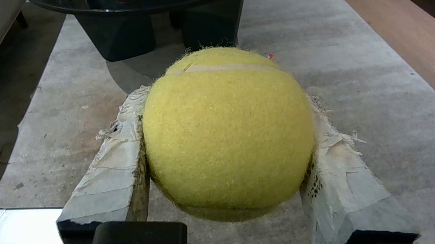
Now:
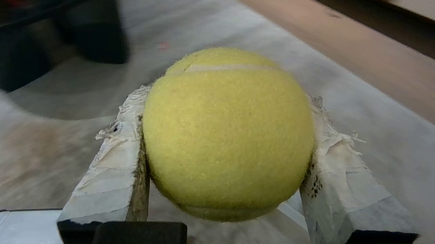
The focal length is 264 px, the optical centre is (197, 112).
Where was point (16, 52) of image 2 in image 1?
[128, 27]
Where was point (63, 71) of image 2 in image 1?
[163, 55]
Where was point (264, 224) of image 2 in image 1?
out of view
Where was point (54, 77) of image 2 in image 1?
[153, 59]
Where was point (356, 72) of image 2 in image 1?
out of view
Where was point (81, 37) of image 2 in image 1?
[190, 28]
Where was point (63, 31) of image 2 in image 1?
[174, 14]
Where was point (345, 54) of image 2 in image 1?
out of view
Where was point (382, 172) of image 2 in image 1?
out of view
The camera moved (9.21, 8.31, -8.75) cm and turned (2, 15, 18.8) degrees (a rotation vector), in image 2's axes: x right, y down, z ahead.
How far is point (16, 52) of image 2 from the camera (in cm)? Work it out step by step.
Same point in image 1: (128, 27)
Lens distortion: small
Corrected for the turn = (128, 27) rotated by (-2, -15, -18.8) degrees = (23, 69)
Parallax in y = 69 - 52 = 17 px
Pixels from centre = 69 - 112 = -43 px
Depth = (focal length * move down - pixels from centre * move ahead) / parallax = (264 * 8.31 - (-43) * (-8.75)) / 17 = (2193.84 - 376.25) / 17 = 1817.59 / 17 = 106.9 cm
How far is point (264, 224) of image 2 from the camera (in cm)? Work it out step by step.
Same point in image 1: out of view, so can't triangulate
Depth ≈ 69.6 cm
